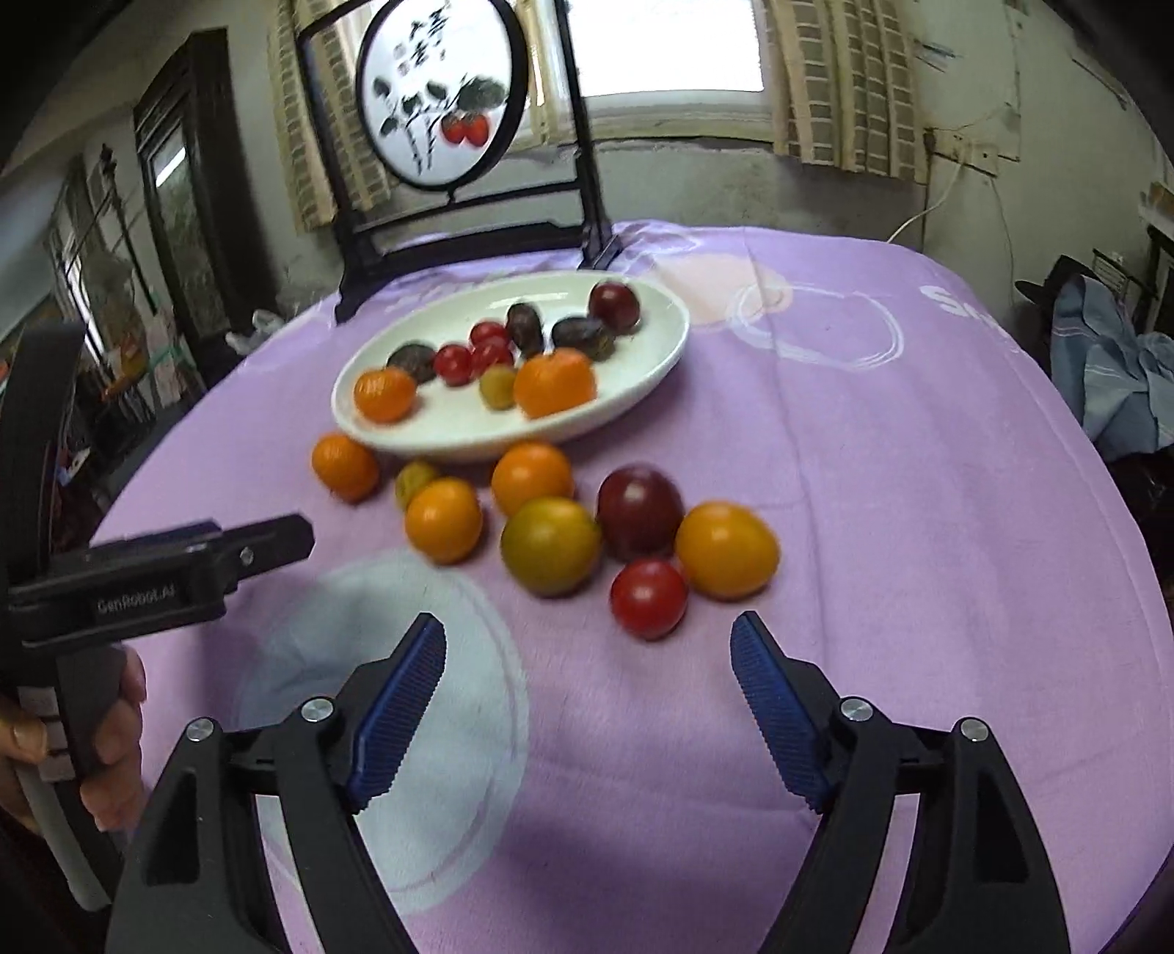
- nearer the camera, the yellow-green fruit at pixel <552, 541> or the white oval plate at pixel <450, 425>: yellow-green fruit
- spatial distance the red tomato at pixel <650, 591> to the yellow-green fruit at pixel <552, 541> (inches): 1.6
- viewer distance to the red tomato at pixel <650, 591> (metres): 0.157
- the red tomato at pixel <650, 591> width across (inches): 1.1
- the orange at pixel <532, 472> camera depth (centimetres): 19.5
